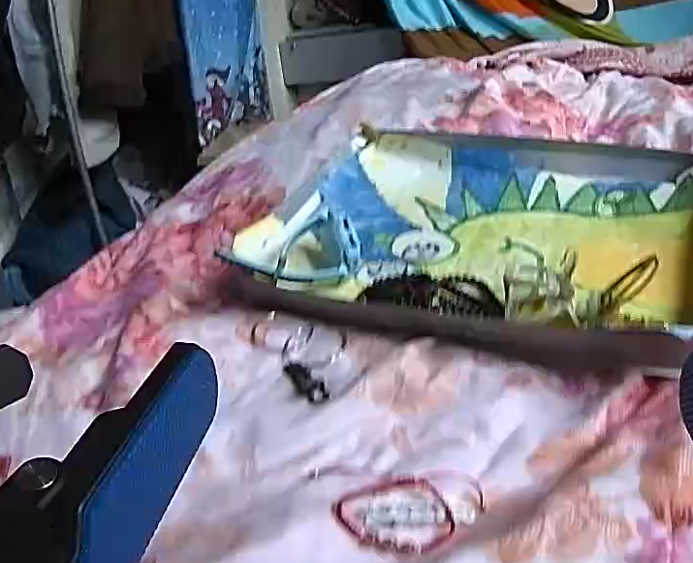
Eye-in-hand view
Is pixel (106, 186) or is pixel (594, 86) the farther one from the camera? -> pixel (106, 186)
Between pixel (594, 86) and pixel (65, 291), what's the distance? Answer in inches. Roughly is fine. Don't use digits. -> thirty-eight inches
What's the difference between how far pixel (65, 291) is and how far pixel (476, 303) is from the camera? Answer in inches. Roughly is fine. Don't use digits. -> four inches
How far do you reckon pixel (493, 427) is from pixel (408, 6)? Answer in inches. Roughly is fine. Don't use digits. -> forty-nine inches
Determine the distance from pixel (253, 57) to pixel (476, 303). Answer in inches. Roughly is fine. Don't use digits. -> forty-eight inches
